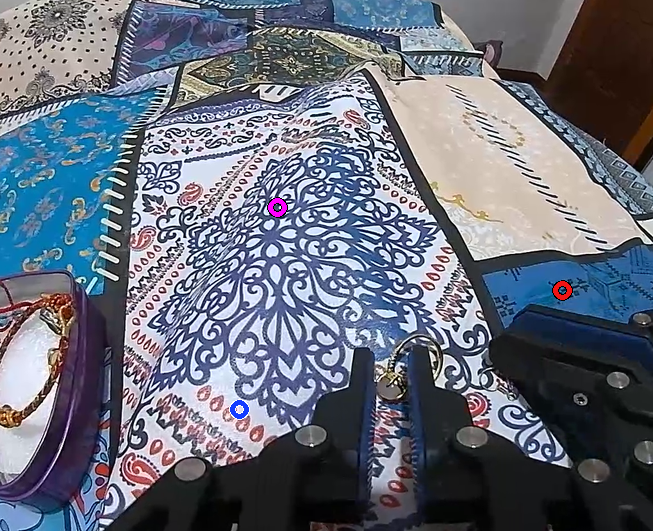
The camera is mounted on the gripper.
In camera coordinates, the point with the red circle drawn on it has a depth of fifteen centimetres.
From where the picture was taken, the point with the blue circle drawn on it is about twelve centimetres away.
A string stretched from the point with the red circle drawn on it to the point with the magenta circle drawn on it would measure thirteen centimetres.
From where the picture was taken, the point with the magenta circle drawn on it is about seventeen centimetres away.
